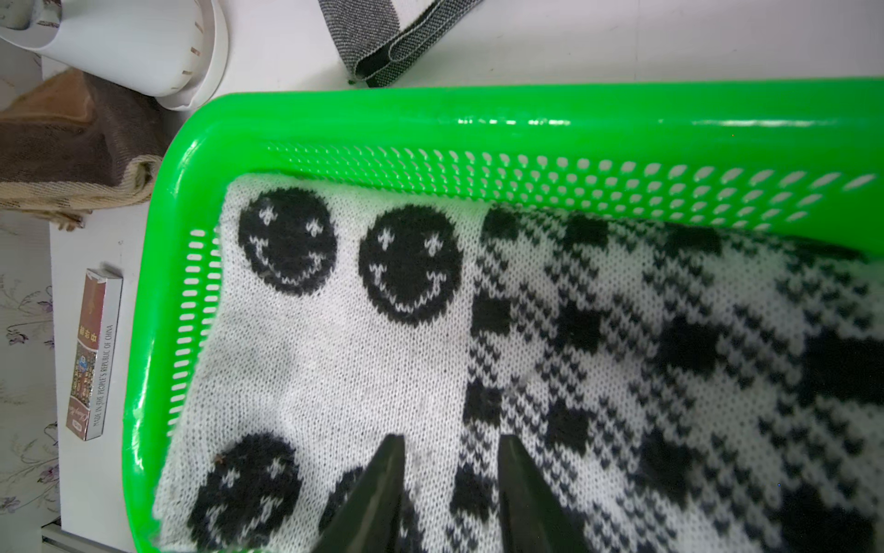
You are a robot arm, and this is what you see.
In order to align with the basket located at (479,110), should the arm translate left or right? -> Right, judging by the image.
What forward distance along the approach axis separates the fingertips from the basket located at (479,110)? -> 6.8cm or so.
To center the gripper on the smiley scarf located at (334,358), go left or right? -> Left for the smiley scarf located at (334,358).
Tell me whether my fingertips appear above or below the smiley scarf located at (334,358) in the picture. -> The fingertips appear below the smiley scarf located at (334,358) in the picture.
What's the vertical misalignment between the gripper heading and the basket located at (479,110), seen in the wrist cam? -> Just 8.7cm up.
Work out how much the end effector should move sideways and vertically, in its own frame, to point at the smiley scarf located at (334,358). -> The gripper should go 6.3cm left and 3.1cm down.
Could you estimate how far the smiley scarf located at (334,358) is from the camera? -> Maybe 17.7cm.
